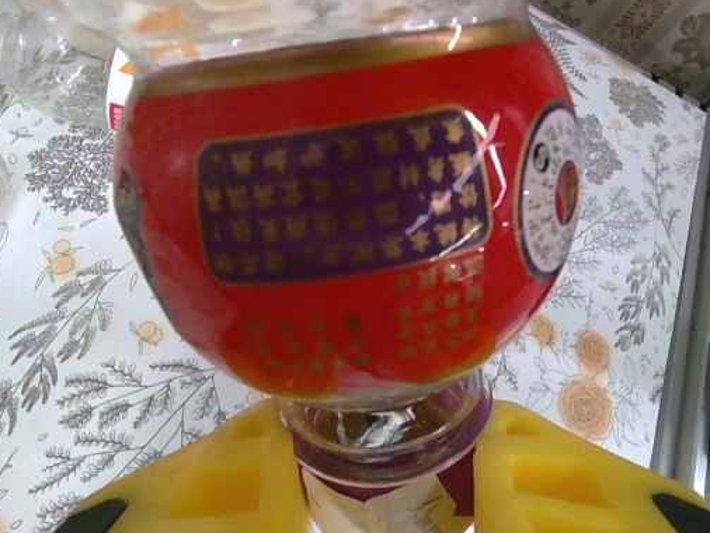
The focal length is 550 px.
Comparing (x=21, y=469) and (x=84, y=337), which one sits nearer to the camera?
(x=21, y=469)

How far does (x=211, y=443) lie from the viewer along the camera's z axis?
0.269ft

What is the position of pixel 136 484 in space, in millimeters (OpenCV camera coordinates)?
(-28, 28, 72)

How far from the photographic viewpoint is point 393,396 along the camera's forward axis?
6.1 centimetres

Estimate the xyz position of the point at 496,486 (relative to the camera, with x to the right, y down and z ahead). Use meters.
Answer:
(0.017, 0.027, 0.068)

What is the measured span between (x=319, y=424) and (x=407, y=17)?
52 mm

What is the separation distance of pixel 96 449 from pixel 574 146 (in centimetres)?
28.4

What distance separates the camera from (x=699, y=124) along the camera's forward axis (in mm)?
502

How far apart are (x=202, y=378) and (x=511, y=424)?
24.5 centimetres

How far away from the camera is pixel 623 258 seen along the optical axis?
1.346 feet

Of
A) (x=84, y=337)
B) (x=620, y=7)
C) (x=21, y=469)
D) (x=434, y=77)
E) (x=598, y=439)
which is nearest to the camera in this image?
(x=434, y=77)

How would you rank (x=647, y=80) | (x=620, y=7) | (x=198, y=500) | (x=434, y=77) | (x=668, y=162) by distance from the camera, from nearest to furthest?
(x=434, y=77)
(x=198, y=500)
(x=668, y=162)
(x=647, y=80)
(x=620, y=7)

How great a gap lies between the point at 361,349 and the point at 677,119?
0.556 m

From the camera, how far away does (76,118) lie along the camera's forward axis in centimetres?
34.6

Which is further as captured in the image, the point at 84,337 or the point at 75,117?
the point at 75,117

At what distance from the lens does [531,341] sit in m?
0.362

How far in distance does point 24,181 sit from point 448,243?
34.0cm

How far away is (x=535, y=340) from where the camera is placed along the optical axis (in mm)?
363

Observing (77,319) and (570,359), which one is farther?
(570,359)

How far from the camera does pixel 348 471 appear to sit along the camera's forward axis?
0.242 ft

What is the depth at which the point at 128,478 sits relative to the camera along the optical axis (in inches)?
2.88

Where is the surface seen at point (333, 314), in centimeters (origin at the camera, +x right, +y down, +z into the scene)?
(-0.2, 0.5, 5.3)
